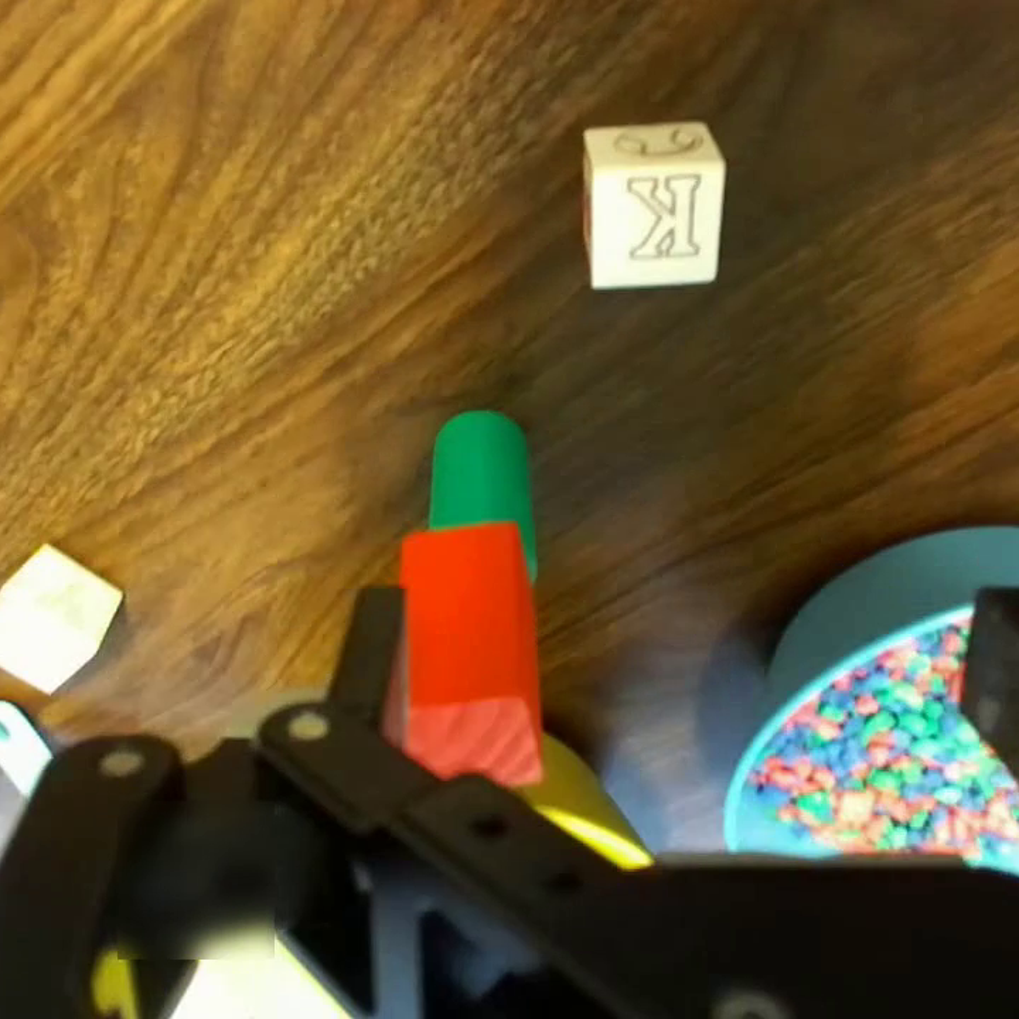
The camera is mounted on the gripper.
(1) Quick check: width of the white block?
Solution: Approx. 3.2 centimetres.
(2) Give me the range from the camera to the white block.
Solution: Approx. 24.3 centimetres.
